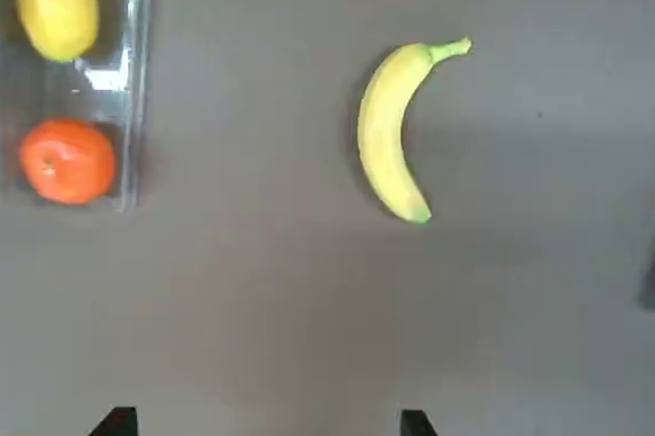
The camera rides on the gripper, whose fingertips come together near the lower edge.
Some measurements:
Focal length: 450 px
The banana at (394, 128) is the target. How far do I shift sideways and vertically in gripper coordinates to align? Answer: The sideways and vertical offset from the gripper's axis to the banana at (394, 128) is 9.5cm to the right and 15.0cm up.
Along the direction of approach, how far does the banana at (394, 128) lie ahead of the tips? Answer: The fingertips would draw even with the banana at (394, 128) after a forward move of 28.2cm.
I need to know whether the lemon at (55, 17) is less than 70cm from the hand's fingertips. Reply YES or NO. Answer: YES
